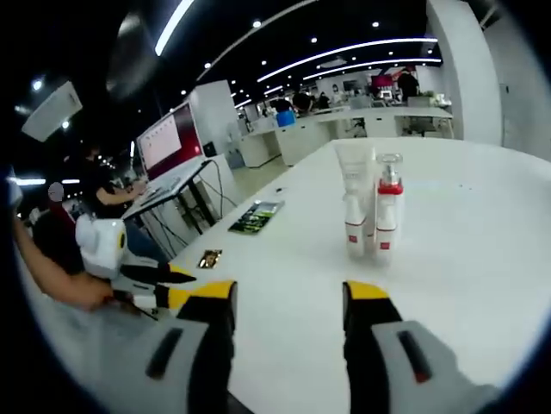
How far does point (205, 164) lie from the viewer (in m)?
0.576

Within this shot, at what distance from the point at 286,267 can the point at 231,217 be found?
1.020ft

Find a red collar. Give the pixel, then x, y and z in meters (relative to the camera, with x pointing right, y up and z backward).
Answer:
[390, 188], at (0.140, 0.019, -0.218)

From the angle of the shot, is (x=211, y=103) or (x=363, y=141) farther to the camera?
(x=211, y=103)

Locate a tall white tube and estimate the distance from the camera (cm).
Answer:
(355,181), 24.8 cm

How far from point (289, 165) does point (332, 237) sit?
10.158 ft

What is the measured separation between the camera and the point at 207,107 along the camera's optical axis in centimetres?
391.7

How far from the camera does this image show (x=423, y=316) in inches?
6.15

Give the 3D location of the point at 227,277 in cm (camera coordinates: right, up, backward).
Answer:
(-12.6, -15.6, -33.9)

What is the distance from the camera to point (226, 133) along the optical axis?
4367 millimetres

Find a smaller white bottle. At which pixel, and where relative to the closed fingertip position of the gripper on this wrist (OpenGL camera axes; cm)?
(353, 228), offset (8.6, 1.6, -12.8)

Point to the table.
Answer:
(482, 258)

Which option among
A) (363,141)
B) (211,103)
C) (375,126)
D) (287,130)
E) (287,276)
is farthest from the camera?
(211,103)

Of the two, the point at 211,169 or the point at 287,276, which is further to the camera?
the point at 211,169

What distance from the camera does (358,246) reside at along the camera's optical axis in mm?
268

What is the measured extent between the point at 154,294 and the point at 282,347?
18.6 cm

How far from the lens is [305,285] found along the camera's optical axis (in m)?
0.277

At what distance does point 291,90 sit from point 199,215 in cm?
491.1

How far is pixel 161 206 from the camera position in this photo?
4.898 ft

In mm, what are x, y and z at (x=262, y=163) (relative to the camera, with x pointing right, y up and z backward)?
(-595, 901, -4081)

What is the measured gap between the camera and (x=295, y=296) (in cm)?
26.4
